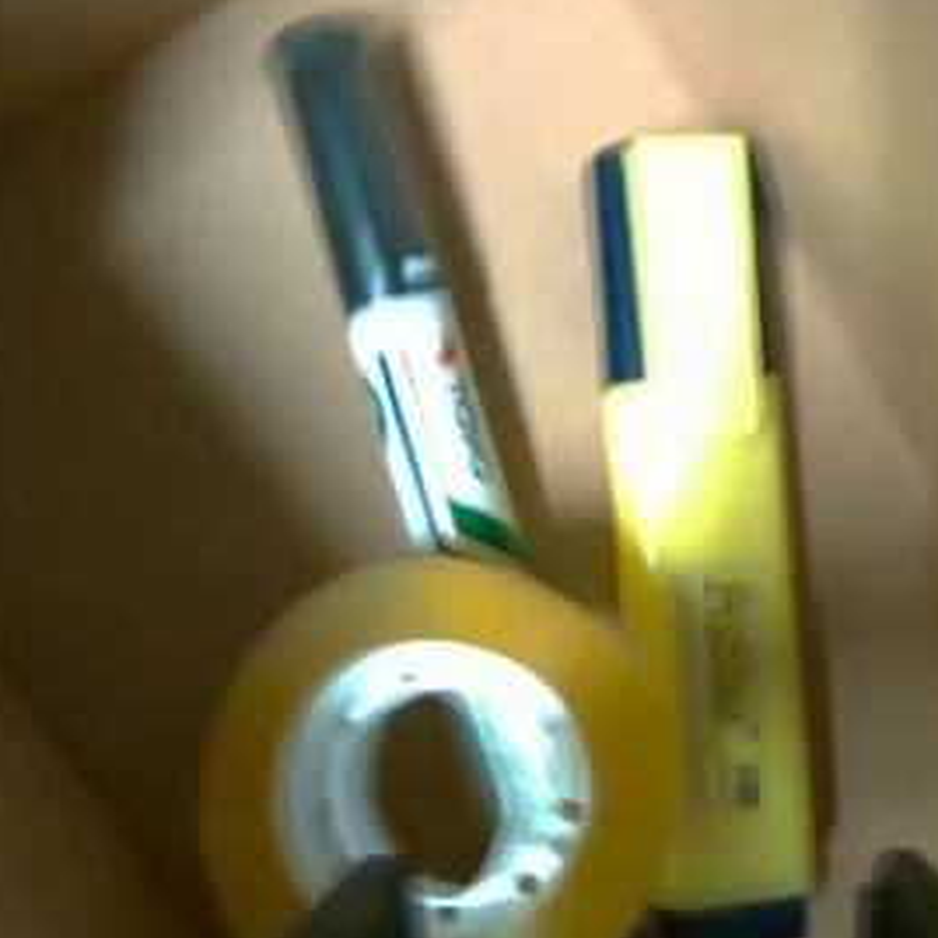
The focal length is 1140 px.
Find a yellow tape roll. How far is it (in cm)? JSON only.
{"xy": [432, 624], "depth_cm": 13.5}
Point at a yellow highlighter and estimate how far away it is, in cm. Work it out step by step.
Location: (691, 411)
Opposite edges: (616, 551), (787, 536)
Size in the image = √((787 − 616)² + (551 − 536)²) = 172 px
Physical size ≈ 2.4 cm
Distance from the camera = focal length × physical size / size in the image = 1140 × 2.4 / 172 = 15.9 cm
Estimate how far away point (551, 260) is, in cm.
16.8
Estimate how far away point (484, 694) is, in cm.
13.7
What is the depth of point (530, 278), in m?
0.167
